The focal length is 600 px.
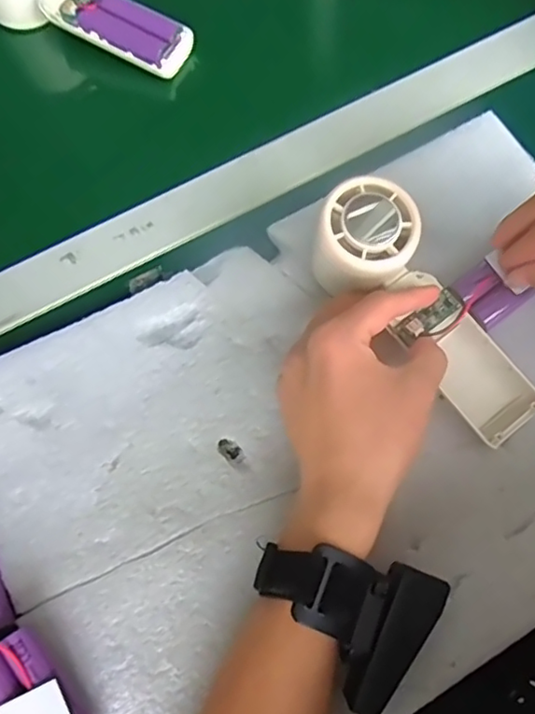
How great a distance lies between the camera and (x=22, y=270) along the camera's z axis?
402 mm

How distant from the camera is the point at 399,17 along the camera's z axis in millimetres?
839

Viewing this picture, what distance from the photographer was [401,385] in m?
0.283

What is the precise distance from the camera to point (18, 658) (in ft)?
0.930

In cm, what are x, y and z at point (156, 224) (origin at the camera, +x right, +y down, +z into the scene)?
(-7.3, -8.7, 41.1)

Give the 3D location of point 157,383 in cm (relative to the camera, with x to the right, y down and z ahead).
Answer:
(-6.5, 1.6, 35.9)

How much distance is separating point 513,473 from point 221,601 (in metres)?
0.175

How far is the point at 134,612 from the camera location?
0.308m

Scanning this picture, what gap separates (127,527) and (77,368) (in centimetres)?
10.0

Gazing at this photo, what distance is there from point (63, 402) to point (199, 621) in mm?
147

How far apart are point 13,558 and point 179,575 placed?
91 mm

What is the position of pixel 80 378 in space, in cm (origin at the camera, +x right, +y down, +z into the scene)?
(-10.9, 1.3, 36.0)

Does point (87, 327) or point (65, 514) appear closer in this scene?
point (65, 514)

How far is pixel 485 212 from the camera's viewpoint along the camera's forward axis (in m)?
0.389

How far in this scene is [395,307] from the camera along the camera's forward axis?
0.311m

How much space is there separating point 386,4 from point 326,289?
2.127ft

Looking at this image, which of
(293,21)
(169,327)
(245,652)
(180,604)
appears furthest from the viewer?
(293,21)

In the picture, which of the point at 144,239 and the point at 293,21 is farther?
the point at 293,21

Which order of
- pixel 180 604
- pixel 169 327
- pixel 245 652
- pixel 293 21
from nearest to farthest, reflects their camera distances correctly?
pixel 245 652 → pixel 180 604 → pixel 169 327 → pixel 293 21

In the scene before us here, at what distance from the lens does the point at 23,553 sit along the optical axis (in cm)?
32.7

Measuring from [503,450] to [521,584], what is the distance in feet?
0.239

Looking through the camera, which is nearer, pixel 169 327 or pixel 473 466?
pixel 473 466

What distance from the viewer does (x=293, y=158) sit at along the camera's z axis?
0.418 meters
